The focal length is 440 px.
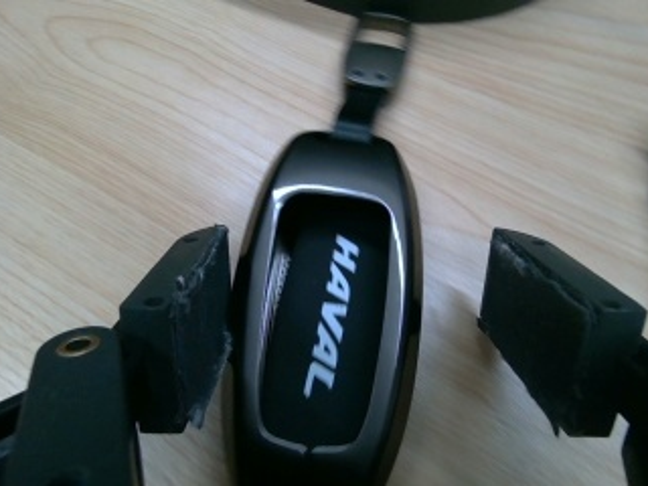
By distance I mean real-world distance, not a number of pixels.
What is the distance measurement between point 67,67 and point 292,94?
78 millimetres

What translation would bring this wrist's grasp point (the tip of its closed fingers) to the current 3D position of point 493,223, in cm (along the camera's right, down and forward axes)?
(3.8, -1.2, 0.8)

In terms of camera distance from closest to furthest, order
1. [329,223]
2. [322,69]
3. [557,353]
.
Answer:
[557,353] < [329,223] < [322,69]

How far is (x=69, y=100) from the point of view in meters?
0.14

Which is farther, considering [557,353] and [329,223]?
[329,223]

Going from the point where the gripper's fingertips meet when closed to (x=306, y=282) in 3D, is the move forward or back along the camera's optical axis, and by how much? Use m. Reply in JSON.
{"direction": "back", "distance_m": 0.027}

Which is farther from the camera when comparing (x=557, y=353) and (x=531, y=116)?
(x=531, y=116)

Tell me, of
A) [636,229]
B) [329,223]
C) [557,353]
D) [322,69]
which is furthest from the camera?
[322,69]

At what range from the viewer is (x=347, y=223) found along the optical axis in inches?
3.51

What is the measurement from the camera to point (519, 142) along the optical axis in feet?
0.44

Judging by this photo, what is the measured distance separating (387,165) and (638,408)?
0.06m

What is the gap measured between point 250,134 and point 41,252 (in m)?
0.07

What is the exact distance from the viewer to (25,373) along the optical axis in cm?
10.0

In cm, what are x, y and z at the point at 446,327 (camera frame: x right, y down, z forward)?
(3.0, 2.0, 10.6)

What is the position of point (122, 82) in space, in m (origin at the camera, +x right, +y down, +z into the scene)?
(-0.067, -0.053, 0.145)

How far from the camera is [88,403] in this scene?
1.97 inches

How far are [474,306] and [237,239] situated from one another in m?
0.06

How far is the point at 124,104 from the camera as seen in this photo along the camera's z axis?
14.0 centimetres

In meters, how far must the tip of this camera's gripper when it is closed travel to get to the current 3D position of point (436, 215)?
0.03

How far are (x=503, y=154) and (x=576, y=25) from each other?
0.07 m

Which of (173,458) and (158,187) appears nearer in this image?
(173,458)

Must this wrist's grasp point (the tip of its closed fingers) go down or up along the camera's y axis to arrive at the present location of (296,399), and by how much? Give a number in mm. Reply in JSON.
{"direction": "down", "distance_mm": 21}

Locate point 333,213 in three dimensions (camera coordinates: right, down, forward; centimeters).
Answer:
(0.2, -0.6, 9.0)

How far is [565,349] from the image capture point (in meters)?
0.07

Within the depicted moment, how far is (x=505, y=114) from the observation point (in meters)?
0.14

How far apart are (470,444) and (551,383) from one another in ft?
0.10

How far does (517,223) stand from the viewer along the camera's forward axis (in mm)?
120
